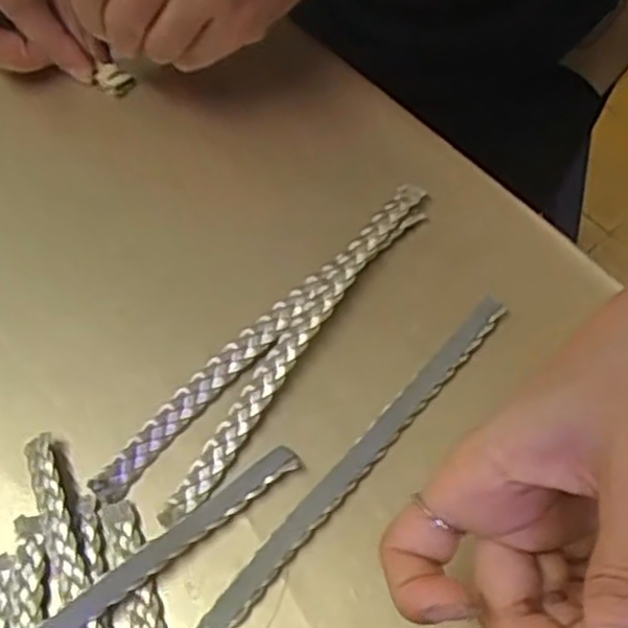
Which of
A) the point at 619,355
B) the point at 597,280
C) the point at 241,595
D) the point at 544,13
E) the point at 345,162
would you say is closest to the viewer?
the point at 619,355

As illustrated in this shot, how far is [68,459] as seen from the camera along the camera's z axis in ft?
1.096

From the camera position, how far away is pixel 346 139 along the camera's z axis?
1.340 feet

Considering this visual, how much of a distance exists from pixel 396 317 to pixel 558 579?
144 mm

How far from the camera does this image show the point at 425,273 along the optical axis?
0.362 metres

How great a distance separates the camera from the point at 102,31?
1.305 feet

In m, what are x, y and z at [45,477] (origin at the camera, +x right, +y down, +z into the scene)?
(-0.106, 0.066, 0.320)

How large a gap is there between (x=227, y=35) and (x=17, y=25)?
112 millimetres

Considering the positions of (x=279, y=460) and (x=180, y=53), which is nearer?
(x=279, y=460)

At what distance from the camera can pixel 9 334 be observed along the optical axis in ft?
1.222

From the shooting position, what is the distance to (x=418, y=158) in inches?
15.58

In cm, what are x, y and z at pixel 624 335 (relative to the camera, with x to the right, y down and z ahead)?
(8.9, 0.7, 22.2)

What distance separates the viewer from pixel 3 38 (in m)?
0.423

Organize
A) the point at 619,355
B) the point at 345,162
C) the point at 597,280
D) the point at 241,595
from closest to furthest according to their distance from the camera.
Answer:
the point at 619,355 < the point at 241,595 < the point at 597,280 < the point at 345,162

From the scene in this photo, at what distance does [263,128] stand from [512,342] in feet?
0.555

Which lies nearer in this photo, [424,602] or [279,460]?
[424,602]

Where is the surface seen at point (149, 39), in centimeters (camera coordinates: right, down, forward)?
(-7.2, -12.0, 38.2)

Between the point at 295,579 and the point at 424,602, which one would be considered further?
the point at 295,579

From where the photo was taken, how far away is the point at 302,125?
1.368 feet

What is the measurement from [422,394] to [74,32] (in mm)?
250

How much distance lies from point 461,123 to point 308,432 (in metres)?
0.347

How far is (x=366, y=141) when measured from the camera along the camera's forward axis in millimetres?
405

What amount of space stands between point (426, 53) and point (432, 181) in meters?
0.227
